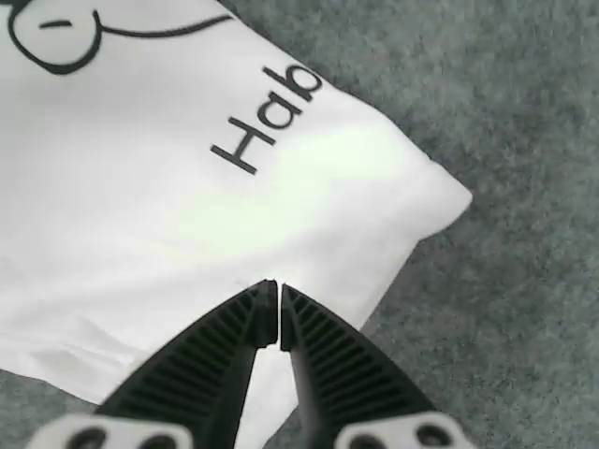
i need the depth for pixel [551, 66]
18.3 cm

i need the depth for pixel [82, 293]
16.4 cm

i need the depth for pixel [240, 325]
10.9 cm

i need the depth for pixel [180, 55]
15.7 cm

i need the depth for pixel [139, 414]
7.8 cm

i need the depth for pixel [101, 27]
15.2 cm

